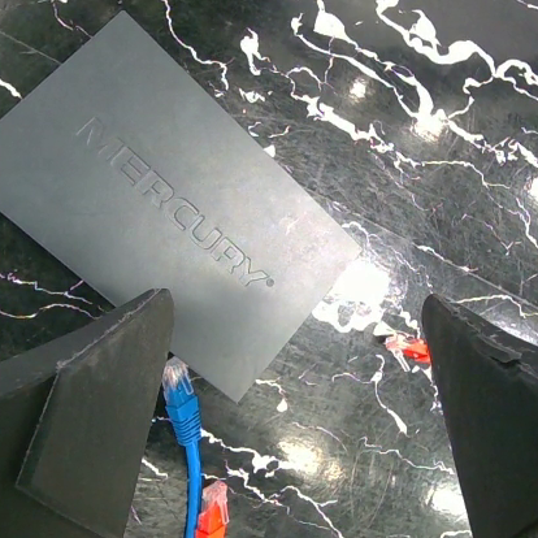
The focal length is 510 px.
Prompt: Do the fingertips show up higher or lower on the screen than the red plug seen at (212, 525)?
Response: higher

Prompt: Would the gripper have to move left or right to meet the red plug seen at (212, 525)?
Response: left

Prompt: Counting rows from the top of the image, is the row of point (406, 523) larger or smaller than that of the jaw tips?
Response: larger

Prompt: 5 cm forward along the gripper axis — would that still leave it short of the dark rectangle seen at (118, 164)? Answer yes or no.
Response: yes

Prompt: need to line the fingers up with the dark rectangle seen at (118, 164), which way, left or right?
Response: left

